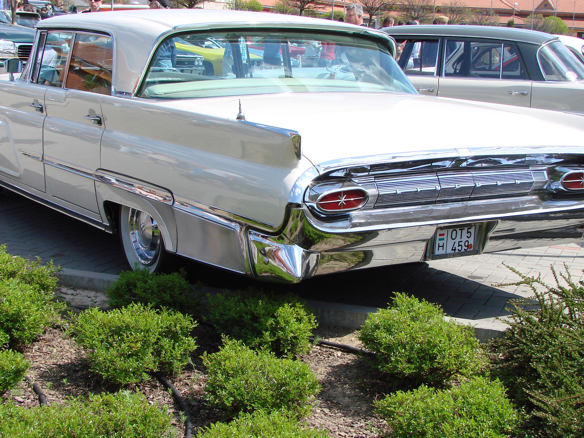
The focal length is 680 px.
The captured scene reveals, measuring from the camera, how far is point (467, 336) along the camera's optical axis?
3290 millimetres

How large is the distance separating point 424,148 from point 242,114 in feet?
3.10

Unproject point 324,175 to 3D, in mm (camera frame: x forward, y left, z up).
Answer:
(3230, -156, 206)

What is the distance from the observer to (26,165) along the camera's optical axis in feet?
17.8

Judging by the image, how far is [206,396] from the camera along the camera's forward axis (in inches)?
116

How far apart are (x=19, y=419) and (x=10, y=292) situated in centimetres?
118

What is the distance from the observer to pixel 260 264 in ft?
11.0

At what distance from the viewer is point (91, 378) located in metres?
3.32

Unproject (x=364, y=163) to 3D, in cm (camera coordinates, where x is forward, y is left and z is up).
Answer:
(329, -35, 27)

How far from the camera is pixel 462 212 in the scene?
3629 mm

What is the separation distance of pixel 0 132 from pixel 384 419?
4.41 metres

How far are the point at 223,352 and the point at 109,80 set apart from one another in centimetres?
231

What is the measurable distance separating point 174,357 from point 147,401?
368mm

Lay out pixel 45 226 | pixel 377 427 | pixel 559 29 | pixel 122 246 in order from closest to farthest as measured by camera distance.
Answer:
pixel 377 427 < pixel 122 246 < pixel 45 226 < pixel 559 29

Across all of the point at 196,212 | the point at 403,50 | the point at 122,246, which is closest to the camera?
the point at 196,212

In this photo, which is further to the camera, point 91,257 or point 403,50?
point 403,50

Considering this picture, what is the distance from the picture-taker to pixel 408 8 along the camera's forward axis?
70.6 m

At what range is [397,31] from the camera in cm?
932

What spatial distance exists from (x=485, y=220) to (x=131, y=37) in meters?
2.55

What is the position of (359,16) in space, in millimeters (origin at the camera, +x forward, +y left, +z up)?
(12100, -1209, 3607)

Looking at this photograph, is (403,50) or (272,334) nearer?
(272,334)

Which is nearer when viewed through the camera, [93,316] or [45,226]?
[93,316]

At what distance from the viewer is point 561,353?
2.98 meters
